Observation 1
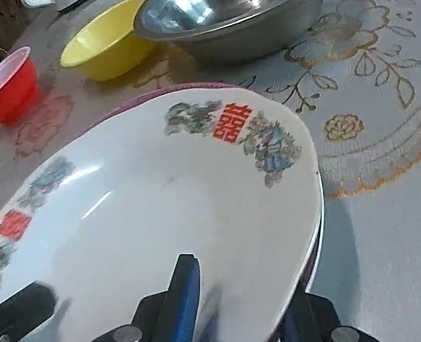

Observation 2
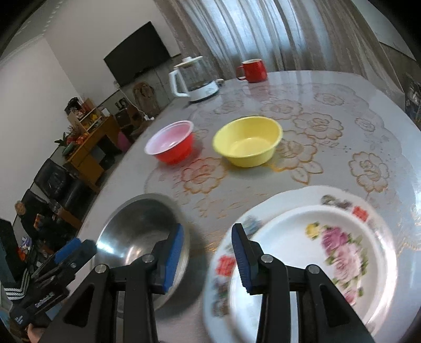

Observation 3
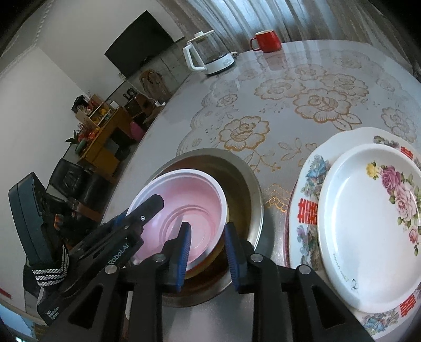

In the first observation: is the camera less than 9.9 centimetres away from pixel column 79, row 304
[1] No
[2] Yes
1
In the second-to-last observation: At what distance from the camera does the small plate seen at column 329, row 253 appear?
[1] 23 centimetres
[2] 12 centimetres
2
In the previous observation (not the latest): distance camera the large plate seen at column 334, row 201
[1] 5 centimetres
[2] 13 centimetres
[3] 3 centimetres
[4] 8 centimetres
2
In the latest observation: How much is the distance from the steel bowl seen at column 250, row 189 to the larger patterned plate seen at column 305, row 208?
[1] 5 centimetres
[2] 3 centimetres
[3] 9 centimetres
1
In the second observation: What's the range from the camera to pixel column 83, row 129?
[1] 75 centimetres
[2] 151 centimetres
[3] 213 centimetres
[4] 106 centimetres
3
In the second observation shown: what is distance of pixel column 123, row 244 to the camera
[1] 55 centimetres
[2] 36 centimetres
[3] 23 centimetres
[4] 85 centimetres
3
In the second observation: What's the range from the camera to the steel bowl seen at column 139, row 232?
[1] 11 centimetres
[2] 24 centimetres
2
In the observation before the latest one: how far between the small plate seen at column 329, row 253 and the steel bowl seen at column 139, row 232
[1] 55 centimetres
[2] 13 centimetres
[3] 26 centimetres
3
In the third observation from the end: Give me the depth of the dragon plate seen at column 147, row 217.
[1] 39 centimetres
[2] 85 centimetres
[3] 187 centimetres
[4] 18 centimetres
4
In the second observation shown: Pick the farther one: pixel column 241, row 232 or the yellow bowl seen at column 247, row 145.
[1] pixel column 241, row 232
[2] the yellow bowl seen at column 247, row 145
2
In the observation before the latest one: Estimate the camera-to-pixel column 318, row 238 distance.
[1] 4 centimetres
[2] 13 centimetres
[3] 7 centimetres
2
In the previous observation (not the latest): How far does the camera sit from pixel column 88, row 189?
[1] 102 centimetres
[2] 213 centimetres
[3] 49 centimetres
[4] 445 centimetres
2
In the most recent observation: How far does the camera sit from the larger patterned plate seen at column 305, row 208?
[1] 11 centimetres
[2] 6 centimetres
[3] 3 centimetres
1
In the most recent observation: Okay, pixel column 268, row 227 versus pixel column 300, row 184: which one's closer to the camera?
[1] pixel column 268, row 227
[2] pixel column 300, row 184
2
